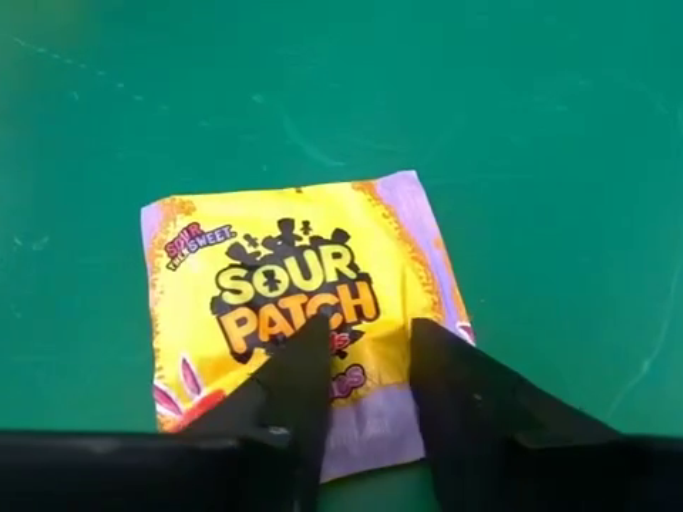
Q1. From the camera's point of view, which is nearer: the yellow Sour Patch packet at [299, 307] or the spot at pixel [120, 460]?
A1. the spot at pixel [120, 460]

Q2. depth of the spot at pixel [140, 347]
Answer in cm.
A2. 9.7 centimeters

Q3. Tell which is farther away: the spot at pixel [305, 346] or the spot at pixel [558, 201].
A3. the spot at pixel [558, 201]

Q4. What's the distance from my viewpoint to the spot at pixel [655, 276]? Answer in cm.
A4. 10.5 centimeters

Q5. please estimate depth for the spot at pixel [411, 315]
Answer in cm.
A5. 9.8 centimeters

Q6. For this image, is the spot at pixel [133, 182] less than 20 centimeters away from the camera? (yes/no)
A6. yes

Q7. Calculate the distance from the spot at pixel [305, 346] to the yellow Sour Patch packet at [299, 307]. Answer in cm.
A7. 1.1 centimeters

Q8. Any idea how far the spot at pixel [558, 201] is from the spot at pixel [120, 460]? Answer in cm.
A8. 11.1 centimeters

